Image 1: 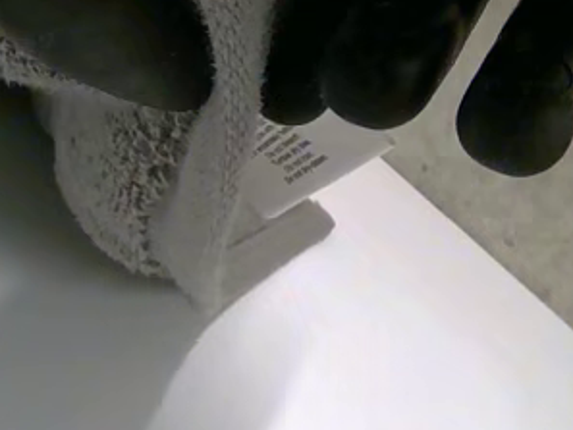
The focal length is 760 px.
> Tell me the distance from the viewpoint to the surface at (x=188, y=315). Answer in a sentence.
The depth is 31.0 centimeters.
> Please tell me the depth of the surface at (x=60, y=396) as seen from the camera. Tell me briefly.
23.9 centimeters or so.
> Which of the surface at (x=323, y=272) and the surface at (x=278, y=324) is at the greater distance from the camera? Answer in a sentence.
My answer is the surface at (x=323, y=272).
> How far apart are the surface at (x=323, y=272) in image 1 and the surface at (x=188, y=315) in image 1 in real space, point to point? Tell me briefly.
Approximately 12.3 centimeters.
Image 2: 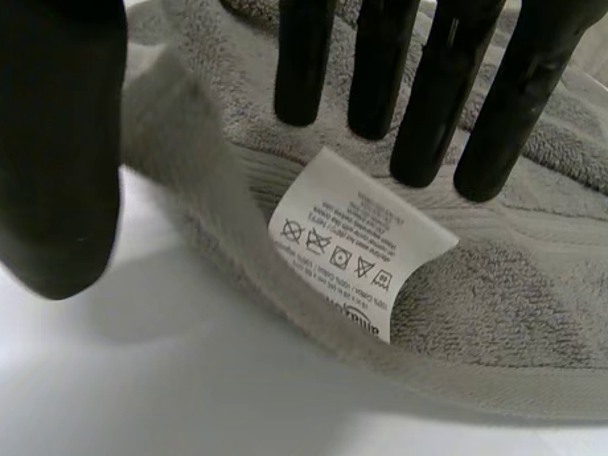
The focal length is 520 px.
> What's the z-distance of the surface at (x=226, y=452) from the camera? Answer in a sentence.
It's roughly 14.6 centimeters from the lens.
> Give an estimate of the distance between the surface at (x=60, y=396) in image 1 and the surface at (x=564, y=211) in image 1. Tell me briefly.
Straight line: 48.3 centimeters.
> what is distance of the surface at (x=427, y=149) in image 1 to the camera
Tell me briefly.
63.4 centimeters from the camera.
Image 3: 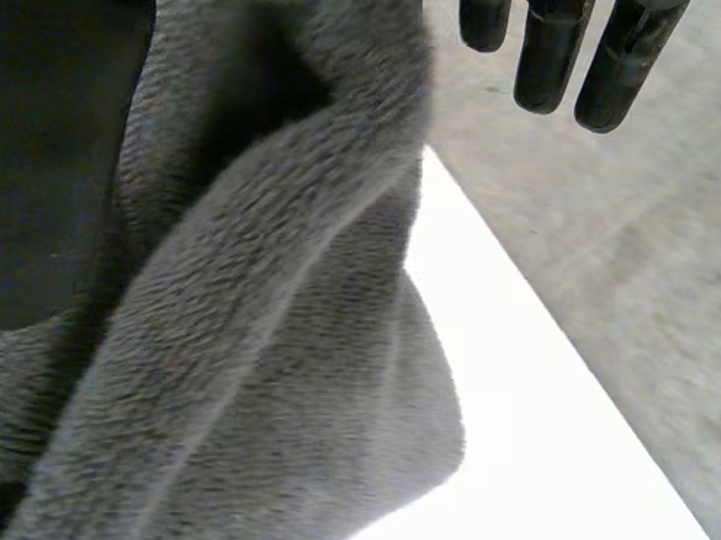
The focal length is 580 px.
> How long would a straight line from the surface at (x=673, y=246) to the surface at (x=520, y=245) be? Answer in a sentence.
It's about 15.4 centimeters.
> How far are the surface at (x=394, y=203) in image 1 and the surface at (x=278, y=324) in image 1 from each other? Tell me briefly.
About 25.4 centimeters apart.
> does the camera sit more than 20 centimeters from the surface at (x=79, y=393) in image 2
No
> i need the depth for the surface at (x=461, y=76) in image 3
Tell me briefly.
Around 68.1 centimeters.
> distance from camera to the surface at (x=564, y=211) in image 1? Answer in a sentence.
The camera is 61.7 centimeters from the surface at (x=564, y=211) in image 1.
